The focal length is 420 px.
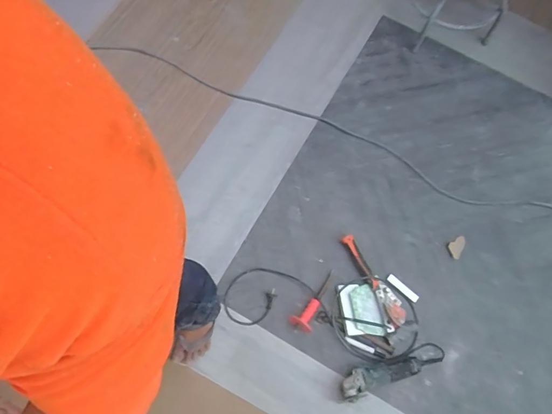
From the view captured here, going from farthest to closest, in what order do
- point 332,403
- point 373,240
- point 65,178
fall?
point 373,240
point 332,403
point 65,178

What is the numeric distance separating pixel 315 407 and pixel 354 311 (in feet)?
1.005

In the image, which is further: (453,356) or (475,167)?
(475,167)

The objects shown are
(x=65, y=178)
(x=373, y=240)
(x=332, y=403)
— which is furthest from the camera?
(x=373, y=240)

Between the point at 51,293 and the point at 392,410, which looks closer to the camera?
the point at 51,293

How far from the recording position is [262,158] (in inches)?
59.36

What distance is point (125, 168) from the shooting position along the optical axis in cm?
16.8

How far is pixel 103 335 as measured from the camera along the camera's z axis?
182 millimetres

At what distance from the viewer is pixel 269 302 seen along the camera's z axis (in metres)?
1.327

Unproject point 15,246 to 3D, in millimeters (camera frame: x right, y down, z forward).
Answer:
(-89, 13, 142)

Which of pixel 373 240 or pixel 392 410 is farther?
pixel 373 240

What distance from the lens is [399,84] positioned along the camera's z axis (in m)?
1.607

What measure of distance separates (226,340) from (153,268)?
3.869ft

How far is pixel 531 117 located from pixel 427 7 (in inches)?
22.15

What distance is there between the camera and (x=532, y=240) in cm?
141.7

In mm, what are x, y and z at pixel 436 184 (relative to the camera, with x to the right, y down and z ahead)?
(569, -79, 1477)

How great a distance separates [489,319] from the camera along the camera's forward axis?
135.5 centimetres

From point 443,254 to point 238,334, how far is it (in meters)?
0.722

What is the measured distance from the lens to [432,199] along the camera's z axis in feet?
4.771

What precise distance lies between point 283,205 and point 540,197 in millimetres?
909

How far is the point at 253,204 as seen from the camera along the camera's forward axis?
141.7cm

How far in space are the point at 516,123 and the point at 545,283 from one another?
587 millimetres

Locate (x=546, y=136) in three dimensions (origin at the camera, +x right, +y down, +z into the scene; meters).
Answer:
(0.993, -0.258, 1.530)
